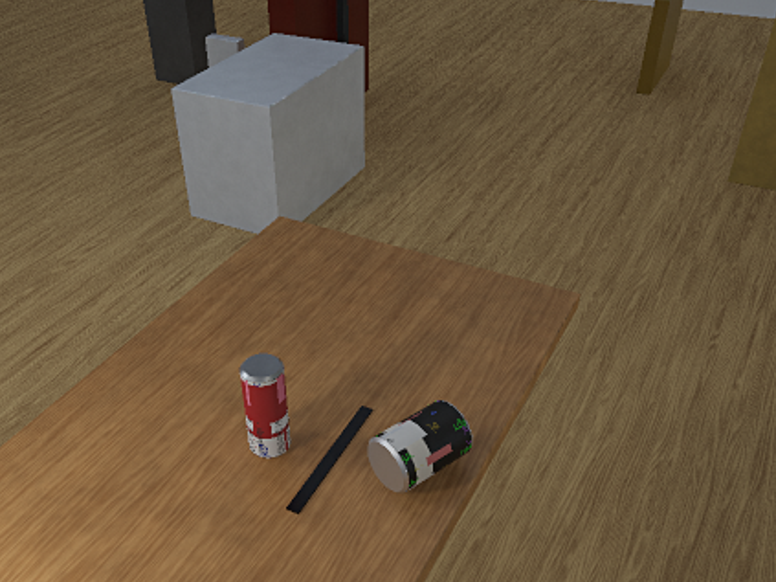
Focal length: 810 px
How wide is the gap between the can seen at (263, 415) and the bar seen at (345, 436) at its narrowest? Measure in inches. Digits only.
1.8
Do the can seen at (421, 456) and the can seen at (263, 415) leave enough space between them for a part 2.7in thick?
yes
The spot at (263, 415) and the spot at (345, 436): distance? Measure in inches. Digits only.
5.1
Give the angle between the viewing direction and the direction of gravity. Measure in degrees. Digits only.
55
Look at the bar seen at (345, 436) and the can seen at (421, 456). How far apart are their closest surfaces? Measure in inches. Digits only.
1.9
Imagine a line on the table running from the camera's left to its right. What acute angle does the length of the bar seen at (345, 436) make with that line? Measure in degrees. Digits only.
65
